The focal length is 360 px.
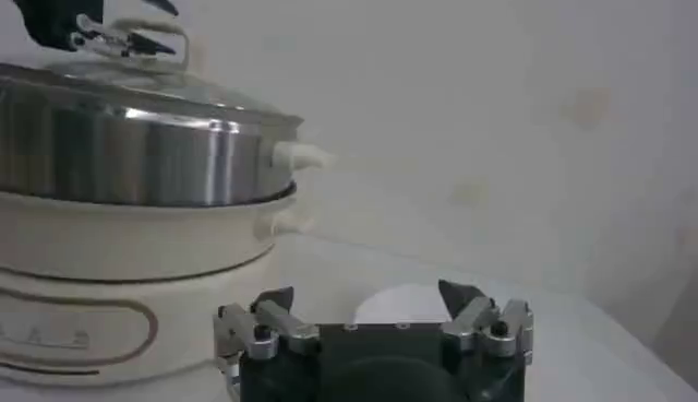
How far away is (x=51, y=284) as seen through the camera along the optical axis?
0.771ft

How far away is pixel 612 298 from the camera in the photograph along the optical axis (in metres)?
0.634

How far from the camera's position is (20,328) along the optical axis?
0.781 feet

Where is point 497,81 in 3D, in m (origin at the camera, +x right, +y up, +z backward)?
(0.233, 0.204, -0.579)

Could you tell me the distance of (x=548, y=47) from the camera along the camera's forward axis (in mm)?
560

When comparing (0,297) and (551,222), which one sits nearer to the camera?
(0,297)

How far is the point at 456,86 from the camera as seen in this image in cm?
58.9

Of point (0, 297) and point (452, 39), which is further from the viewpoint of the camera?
point (452, 39)

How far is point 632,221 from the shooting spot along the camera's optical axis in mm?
600

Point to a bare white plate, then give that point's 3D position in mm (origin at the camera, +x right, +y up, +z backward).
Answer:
[402, 304], at (63, -121, -457)

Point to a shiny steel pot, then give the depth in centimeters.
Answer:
[131,153], 22.5 centimeters

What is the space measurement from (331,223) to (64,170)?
46.9 cm

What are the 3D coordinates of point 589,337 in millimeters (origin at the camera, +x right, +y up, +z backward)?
(331, -180, -501)

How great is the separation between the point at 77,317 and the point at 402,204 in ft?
1.612

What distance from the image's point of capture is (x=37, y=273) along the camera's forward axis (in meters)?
0.232

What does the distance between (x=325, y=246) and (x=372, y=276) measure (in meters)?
0.119

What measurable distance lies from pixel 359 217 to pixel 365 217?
1.2cm

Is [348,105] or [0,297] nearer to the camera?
[0,297]

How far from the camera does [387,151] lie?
2.047ft
